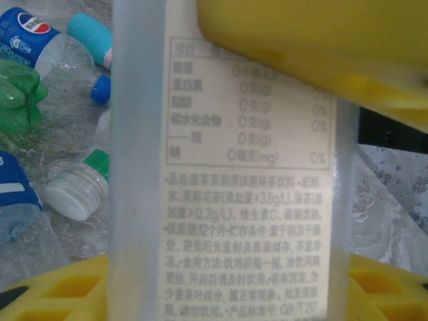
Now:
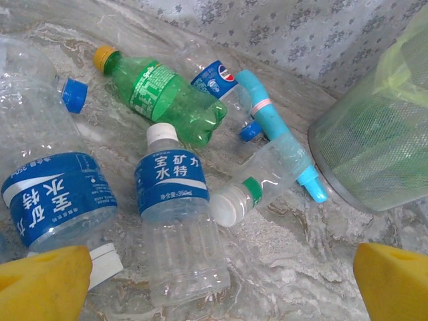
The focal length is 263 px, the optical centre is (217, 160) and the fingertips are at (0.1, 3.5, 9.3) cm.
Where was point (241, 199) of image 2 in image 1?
[84, 185]
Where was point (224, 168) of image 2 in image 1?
[79, 146]
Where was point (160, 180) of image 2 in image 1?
out of view
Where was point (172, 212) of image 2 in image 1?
out of view
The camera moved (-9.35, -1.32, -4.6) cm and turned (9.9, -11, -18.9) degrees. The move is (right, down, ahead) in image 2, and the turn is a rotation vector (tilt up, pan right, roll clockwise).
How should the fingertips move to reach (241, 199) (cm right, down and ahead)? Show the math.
Same point in image 1: (84, 185)
Lens distortion: small
Without the rotation = (84, 185) rotated by (-9.9, 11, 18.9) degrees = (132, 193)
Shift in x = 132 - 241 = -109 px
Pixels from centre = 132 - 217 = -85 px
Depth = (focal length * move right - pixels from centre * move ahead) / shift = (263 * (-9.35) - (-85) * (-4.6)) / (-109) = (-2459.05 - 391) / (-109) = -2850.05 / (-109) = 26.1 cm
Right of the camera = (x - centre x) * depth / focal length = (241 - 217) * 26.1 / 263 = 2.4 cm
Down from the camera = (y - centre y) * depth / focal length = (199 - 160) * 26.1 / 263 = 3.9 cm
Offset = (right, down, depth) - fingertips = (2.4, 3.9, 26.1) - (0.1, 3.5, 9.3) = (2.3, 0.4, 16.8) cm
Between the fingers? no
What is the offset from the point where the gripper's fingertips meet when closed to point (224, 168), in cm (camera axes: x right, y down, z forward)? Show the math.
Same point in image 1: (79, 146)
Lens distortion: small
Without the rotation = (79, 146) rotated by (-9.9, 11, 18.9) degrees = (142, 158)
Shift in x = 142 - 224 = -82 px
Pixels from centre = 142 - 217 = -75 px
Depth = (focal length * move right - pixels from centre * move ahead) / shift = (263 * (-9.35) - (-75) * (-4.6)) / (-82) = (-2459.05 - 345) / (-82) = -2804.05 / (-82) = 34.2 cm
Right of the camera = (x - centre x) * depth / focal length = (224 - 217) * 34.2 / 263 = 0.9 cm
Down from the camera = (y - centre y) * depth / focal length = (168 - 160) * 34.2 / 263 = 1.0 cm
Offset = (right, down, depth) - fingertips = (0.9, 1.0, 34.2) - (0.1, 3.5, 9.3) = (0.8, -2.5, 24.9) cm
Between the fingers? no
